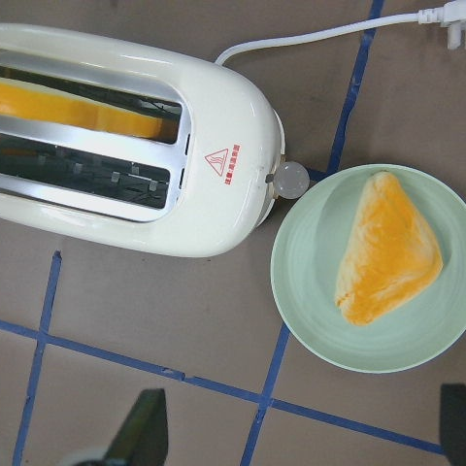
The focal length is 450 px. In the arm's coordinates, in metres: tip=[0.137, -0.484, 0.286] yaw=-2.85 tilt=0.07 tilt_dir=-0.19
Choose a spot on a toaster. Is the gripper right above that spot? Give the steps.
Toaster: at (185, 191)
Going straight down, the gripper lands at: (298, 269)
Gap right in the image ≈ -0.069 m
Gap up in the image ≈ 0.075 m
Image right, in the arm's axes = (cos(yaw), sin(yaw)) = (cos(-2.85), sin(-2.85)) = (-0.958, -0.287)
Image up, in the arm's axes = (-sin(yaw), cos(yaw)) = (0.287, -0.958)
Move = gap right × image right + gap up × image up = -0.069 × (-0.958, -0.287) + 0.075 × (0.287, -0.958) = (0.088, -0.052) m
Target = tip + move = (0.137, -0.484) + (0.088, -0.052) = (0.225, -0.536) m
Distance to move = √(0.088² + (-0.052)²) = 0.102 m
Lined up (within 0.02 m)? 0.102 ≥ 0.02, so no
